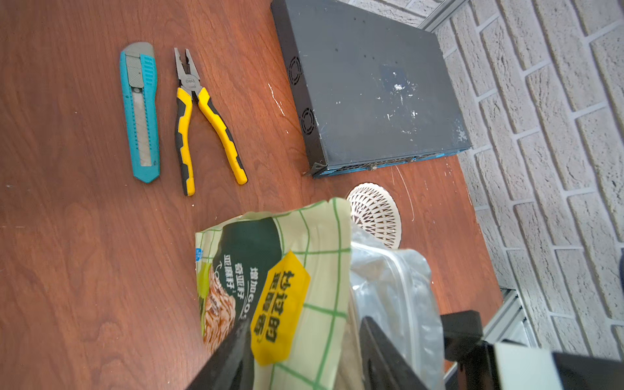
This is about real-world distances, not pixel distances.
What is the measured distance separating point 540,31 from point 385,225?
52.1 centimetres

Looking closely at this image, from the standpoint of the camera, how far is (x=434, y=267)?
46.3cm

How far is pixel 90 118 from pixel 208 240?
0.188 metres

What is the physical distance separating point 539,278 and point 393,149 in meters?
0.524

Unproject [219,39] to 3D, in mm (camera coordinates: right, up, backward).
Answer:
(-130, 224, -324)

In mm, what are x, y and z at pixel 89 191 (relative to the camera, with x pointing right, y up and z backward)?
(-223, 9, -224)

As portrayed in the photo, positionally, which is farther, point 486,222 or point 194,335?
point 486,222

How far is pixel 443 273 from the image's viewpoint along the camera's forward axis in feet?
1.559

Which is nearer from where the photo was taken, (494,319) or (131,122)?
(131,122)

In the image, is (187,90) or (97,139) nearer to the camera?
(97,139)

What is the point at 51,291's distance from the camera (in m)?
0.198

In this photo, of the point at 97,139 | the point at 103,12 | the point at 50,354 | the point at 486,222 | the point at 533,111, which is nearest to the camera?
the point at 50,354

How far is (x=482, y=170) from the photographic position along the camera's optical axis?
23.21 inches

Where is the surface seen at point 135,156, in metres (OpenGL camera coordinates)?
(-0.188, 0.046, -0.239)

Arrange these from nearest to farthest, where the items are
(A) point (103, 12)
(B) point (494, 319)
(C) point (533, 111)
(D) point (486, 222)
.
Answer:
1. (A) point (103, 12)
2. (C) point (533, 111)
3. (B) point (494, 319)
4. (D) point (486, 222)

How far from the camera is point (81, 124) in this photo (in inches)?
9.08

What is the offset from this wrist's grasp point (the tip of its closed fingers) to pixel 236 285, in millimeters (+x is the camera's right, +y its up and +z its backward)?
(-44, 1, -41)

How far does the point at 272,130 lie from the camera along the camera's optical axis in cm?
33.7

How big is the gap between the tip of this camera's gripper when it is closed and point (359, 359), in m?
0.025

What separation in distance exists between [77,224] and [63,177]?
0.046m

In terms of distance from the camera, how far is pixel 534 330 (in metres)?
0.571

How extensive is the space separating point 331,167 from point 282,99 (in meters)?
0.135

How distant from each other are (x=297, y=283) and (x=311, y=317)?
1.4 centimetres

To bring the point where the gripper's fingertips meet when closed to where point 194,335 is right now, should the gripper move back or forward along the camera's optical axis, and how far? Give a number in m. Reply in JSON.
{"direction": "forward", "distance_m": 0.148}

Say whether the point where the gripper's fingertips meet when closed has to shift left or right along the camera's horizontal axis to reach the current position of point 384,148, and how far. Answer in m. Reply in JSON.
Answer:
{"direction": "right", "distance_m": 0.136}

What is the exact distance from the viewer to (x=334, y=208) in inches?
3.68

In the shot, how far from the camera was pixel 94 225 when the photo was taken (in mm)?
220
